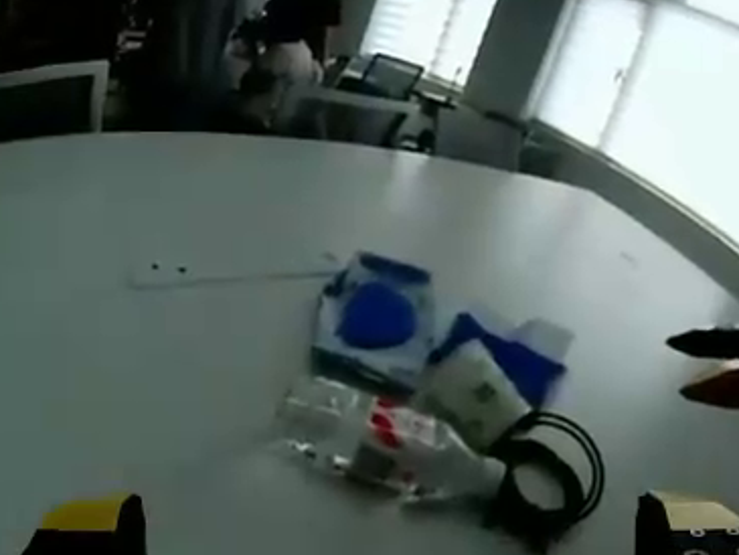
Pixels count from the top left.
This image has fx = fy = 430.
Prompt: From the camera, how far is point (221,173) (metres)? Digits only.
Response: 0.724

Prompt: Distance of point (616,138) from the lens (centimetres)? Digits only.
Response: 235.8

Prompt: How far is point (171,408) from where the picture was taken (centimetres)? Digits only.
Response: 31.5

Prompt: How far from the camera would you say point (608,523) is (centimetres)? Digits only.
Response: 30.1

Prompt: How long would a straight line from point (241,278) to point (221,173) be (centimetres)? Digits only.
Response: 32.5

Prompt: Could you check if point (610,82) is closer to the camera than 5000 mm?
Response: yes

